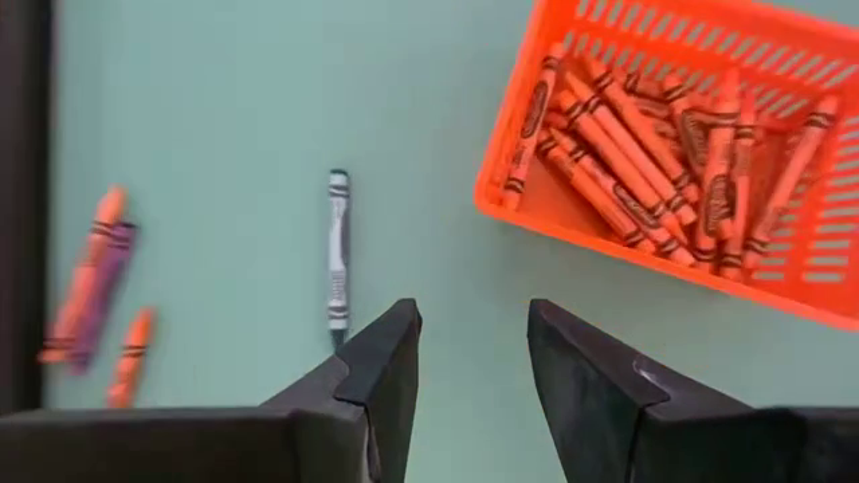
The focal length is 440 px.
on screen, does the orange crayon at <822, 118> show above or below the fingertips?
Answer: The orange crayon at <822, 118> appears above the fingertips in the image.
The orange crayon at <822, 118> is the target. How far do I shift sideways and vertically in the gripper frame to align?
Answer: You'd move 16.3 centimetres right and 4.3 centimetres up.
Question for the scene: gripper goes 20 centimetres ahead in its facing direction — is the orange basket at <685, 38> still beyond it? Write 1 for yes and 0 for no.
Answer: 0
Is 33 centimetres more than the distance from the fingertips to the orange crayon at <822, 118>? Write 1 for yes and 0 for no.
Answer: 1
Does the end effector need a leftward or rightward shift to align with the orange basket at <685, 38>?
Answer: Right, no doubt.
